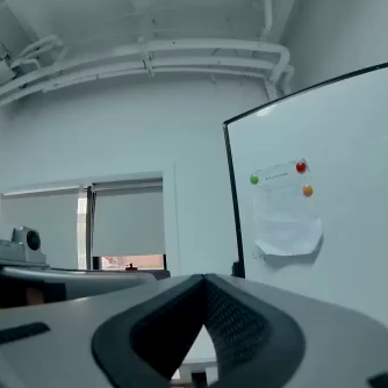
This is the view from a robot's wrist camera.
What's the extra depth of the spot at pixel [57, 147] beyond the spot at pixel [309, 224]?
3.6 ft

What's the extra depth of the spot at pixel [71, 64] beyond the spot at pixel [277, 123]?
2.3 ft

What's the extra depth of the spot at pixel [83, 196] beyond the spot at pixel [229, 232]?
0.8 ft

